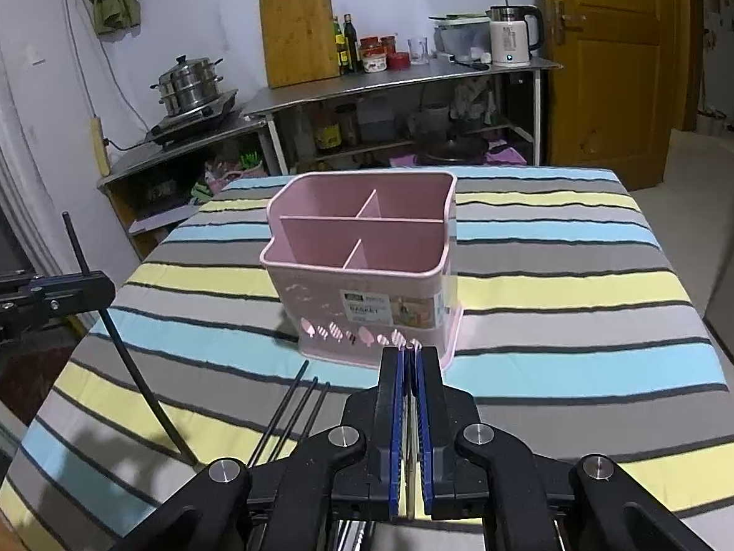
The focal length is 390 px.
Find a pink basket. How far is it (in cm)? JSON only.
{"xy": [357, 253], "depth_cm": 29.6}
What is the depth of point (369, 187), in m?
0.327
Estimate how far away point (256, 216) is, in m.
0.570
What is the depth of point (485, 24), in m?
1.288
